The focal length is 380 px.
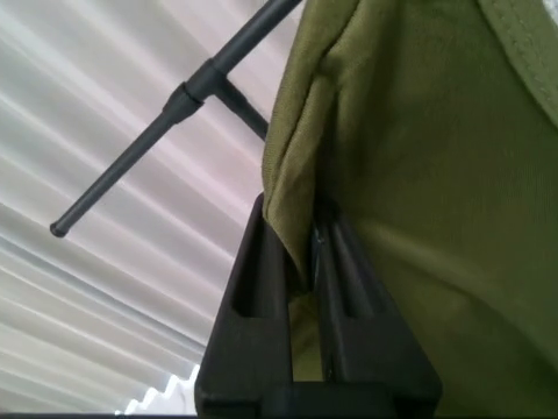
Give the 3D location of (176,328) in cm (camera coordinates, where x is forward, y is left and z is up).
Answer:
(171.2, 48.0, -55.3)

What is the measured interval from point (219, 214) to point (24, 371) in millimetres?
1430

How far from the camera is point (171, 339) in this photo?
1.749 meters

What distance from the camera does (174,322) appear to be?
168.2cm

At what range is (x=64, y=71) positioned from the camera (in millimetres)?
1009

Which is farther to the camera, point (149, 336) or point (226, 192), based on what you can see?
point (149, 336)

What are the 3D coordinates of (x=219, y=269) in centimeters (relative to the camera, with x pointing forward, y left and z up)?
(150.7, 24.5, -24.2)

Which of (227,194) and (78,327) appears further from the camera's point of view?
(78,327)

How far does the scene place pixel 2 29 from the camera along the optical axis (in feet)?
3.062

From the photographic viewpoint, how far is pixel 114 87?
3.434ft

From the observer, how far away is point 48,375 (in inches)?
73.16

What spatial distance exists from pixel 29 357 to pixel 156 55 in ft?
5.358

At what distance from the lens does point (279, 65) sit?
1064mm

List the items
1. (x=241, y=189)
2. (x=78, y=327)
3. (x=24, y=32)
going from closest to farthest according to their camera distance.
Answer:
(x=24, y=32)
(x=241, y=189)
(x=78, y=327)

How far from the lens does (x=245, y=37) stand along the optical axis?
0.397 m

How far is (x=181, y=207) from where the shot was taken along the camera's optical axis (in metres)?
1.319

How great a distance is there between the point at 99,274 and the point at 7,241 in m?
0.346

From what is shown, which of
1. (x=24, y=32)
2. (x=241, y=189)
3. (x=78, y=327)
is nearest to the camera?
(x=24, y=32)

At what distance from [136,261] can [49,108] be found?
636 millimetres

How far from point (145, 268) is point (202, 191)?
43.4 cm

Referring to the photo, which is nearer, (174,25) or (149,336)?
(174,25)

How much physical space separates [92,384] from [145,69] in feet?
5.704

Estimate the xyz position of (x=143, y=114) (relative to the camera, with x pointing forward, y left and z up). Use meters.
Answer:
(1.100, 0.406, 0.283)
